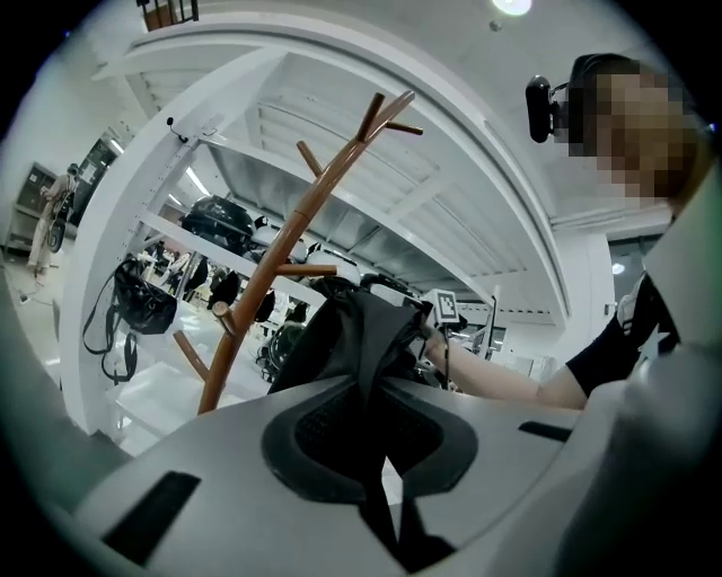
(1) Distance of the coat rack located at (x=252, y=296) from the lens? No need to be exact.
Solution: 0.22 meters
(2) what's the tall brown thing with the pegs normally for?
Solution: hanging coats and bags
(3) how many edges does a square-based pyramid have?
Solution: 8 edges
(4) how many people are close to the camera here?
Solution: one
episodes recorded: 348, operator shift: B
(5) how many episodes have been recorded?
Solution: 348 episodes
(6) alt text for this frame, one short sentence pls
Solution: Fisheye view of a workspace with white shelving, a wooden stand and a person reaching in from the right.
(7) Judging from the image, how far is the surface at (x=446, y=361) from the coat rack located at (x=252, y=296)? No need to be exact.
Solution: 0.34 meters
